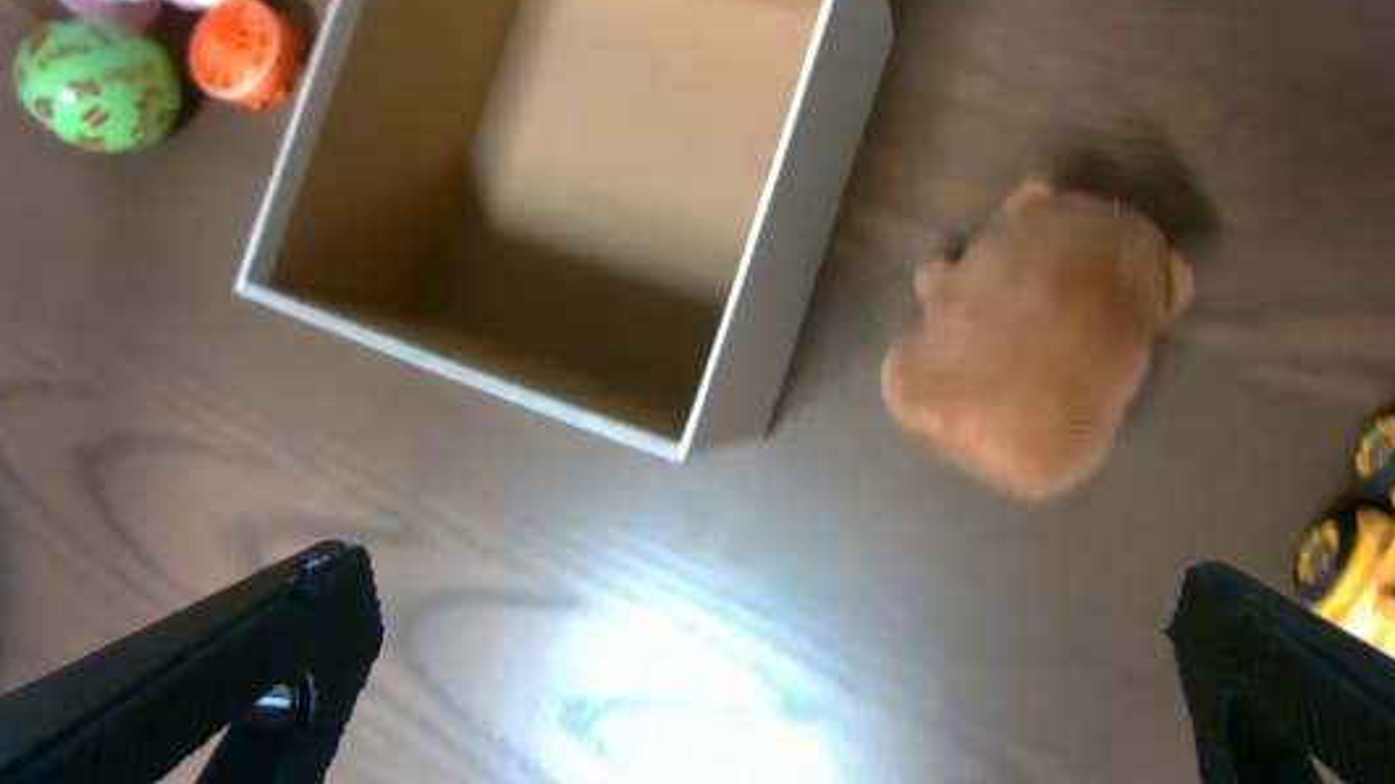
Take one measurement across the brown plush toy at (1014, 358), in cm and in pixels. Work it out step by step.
Real size ≈ 9.8 cm
Edge pixels: (959, 466), (1098, 198)
Apparent size = √((1098 − 959)² + (466 − 198)²) = 302 px
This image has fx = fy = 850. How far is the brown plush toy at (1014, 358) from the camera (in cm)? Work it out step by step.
Depth = focal length × real size / apparent size = 850 × 9.8 / 302 = 27.6 cm
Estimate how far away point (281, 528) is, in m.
0.41
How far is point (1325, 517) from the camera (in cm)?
30.6
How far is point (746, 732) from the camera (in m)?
0.35
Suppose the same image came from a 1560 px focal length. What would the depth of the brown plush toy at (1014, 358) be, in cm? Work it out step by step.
Depth = focal length × real size / apparent size = 1560 × 9.8 / 302 = 50.6 cm
